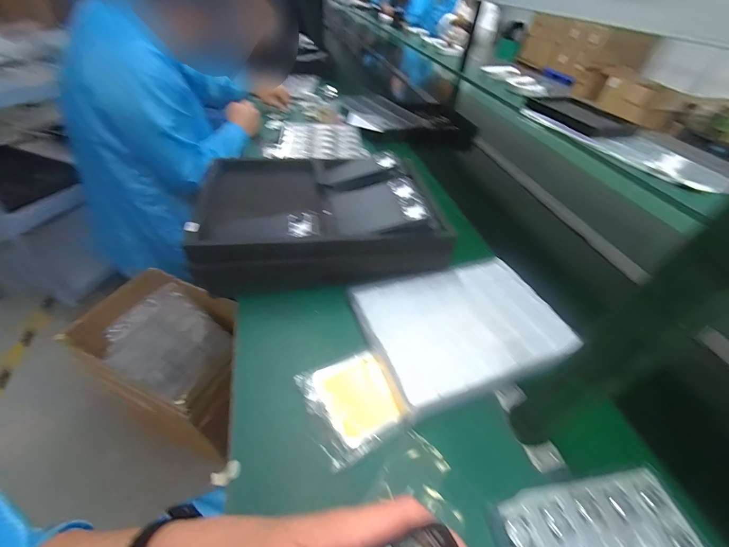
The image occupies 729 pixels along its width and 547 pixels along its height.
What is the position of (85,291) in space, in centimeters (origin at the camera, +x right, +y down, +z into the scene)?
(-123.3, 7.8, 138.3)

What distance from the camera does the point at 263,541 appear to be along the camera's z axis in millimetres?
176

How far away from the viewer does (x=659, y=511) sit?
354 millimetres

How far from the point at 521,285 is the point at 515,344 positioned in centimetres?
14.4

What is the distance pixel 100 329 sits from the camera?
829 millimetres

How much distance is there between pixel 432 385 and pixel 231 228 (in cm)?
38.1

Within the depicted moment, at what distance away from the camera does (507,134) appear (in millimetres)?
1467

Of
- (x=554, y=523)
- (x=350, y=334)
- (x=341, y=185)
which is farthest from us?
(x=341, y=185)

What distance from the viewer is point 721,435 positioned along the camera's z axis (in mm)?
890

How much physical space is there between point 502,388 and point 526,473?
0.329 ft

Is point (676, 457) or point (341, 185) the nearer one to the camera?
point (341, 185)

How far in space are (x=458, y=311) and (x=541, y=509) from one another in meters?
0.258

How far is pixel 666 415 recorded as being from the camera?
1.008m

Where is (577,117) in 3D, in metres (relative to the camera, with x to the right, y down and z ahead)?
(1.005, -0.737, 1.481)

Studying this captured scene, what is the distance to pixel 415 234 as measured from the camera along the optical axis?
1.651ft

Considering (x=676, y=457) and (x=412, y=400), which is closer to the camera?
(x=412, y=400)

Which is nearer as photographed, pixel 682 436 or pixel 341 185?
pixel 341 185

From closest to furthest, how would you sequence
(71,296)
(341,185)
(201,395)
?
(341,185) → (201,395) → (71,296)

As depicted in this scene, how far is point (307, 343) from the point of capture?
462 mm

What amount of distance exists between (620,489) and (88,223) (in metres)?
1.711

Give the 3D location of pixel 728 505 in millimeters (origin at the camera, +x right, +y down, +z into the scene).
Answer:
(975, 621, 840)

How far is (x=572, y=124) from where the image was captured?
4.916 ft

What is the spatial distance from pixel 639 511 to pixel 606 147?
4.479 feet
